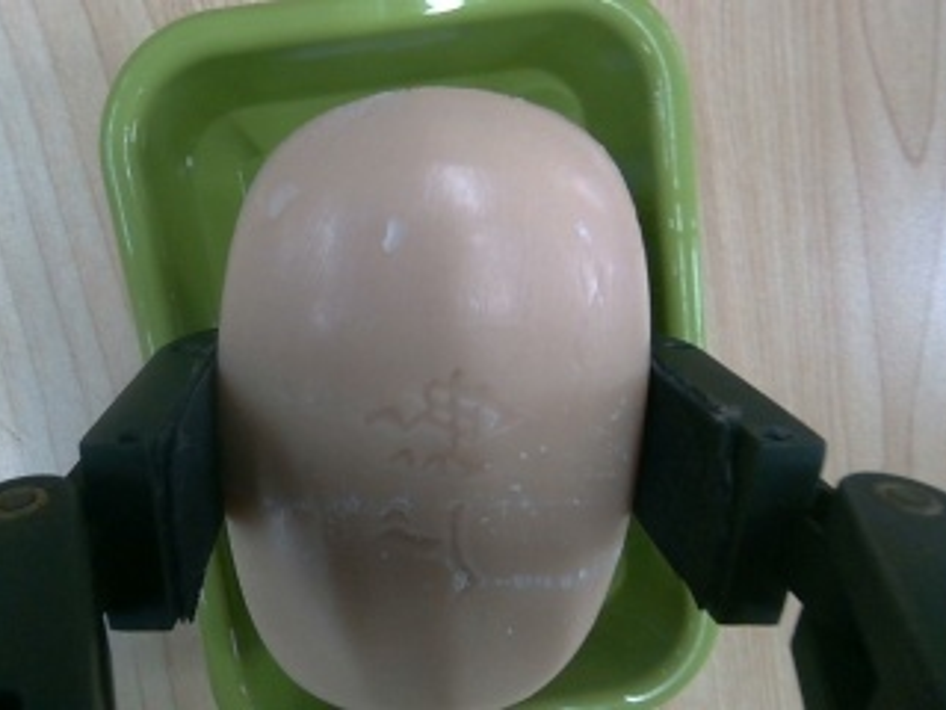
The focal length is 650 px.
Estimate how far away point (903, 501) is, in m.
0.07
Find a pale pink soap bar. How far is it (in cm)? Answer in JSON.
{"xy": [433, 350], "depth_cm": 7.3}
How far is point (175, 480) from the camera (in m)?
0.07
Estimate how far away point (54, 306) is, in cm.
13.5
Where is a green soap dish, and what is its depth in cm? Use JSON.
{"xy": [249, 66], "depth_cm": 10.5}
